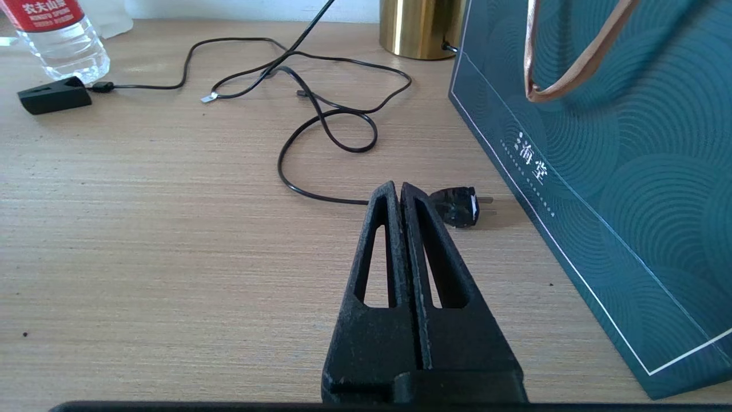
- what is distance between point (514, 115) and point (712, 377)
(A) 1159 mm
(B) 194 mm
(C) 639 mm
(D) 352 mm
- B
- what is distance between point (627, 57) and point (535, 135)
(A) 49 mm
(B) 85 mm
(C) 28 mm
- B
- what is distance between point (643, 75) and point (686, 39)
(A) 43 mm
(B) 23 mm
- B
- Range to point (627, 57)?
(A) 102 mm
(B) 585 mm
(C) 327 mm
(D) 183 mm
- D
- Find the distance between point (535, 135) and the camera.
(A) 264 mm
(B) 127 mm
(C) 29 mm
(D) 61 mm
- A
- Is distance camera to point (712, 377) smaller than 300 mm?
(A) No
(B) Yes
- B
- Which would the camera see as farther away: point (514, 115) or point (643, 75)?
(A) point (514, 115)
(B) point (643, 75)
- A
